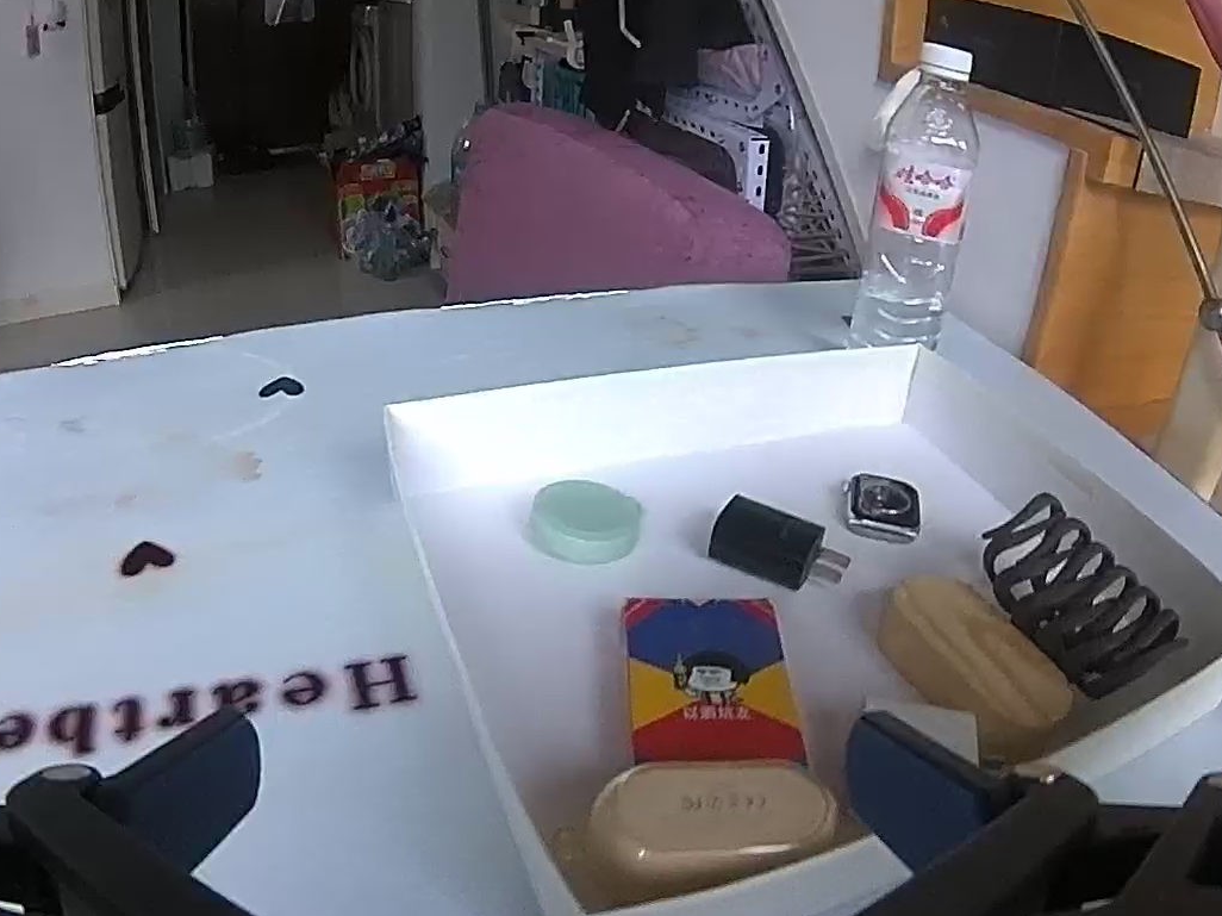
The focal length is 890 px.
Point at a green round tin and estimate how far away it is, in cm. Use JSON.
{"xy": [584, 522], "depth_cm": 37.4}
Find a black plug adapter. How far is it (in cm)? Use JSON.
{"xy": [762, 543], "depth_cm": 35.9}
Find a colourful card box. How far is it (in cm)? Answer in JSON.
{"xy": [711, 680], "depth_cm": 29.2}
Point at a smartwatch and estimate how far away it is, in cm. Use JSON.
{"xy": [884, 504], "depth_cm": 39.9}
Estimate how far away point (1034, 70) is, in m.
0.517
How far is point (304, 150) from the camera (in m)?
3.999
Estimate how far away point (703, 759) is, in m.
0.265
